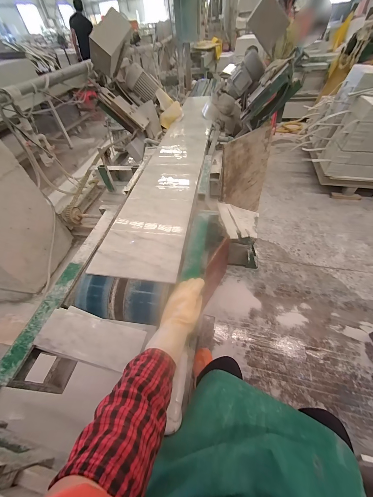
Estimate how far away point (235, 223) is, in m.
1.258
